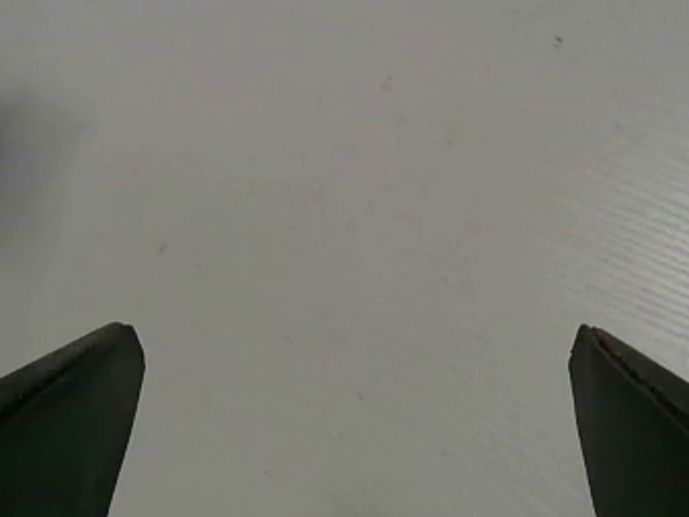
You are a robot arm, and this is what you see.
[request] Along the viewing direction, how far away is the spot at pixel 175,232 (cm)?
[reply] It's about 35.3 centimeters away.
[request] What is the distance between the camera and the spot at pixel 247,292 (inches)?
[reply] Its depth is about 12.6 inches.
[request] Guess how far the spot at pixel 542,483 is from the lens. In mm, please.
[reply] Roughly 237 millimeters from the viewpoint.
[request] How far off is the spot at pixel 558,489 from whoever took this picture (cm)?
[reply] Estimated at 23.4 centimeters.
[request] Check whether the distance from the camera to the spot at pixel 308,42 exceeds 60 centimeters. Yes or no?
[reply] No
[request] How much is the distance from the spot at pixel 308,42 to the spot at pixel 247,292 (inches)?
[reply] My estimate is 4.4 inches.
